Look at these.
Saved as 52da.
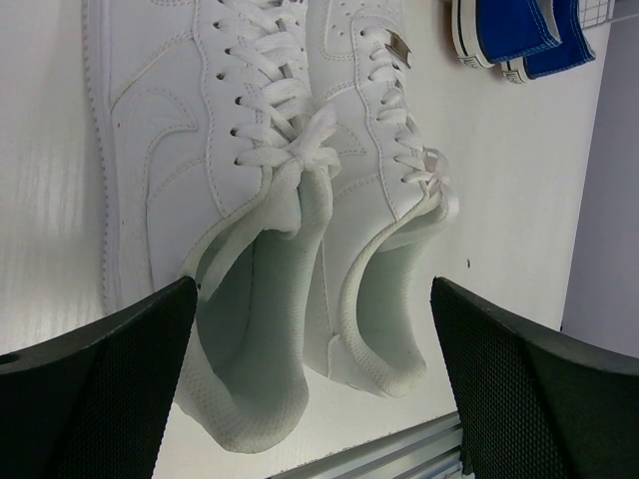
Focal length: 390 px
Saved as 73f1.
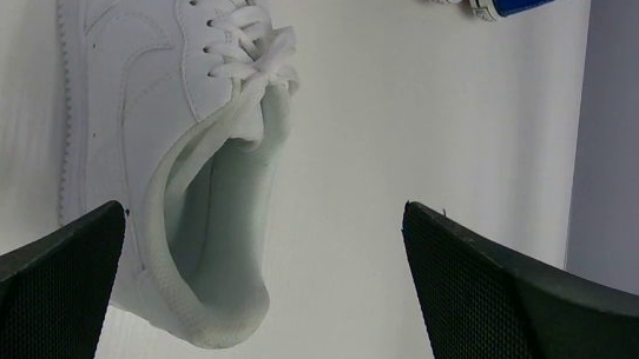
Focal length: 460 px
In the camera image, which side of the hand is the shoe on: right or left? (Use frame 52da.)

left

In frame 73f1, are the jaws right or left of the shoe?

right

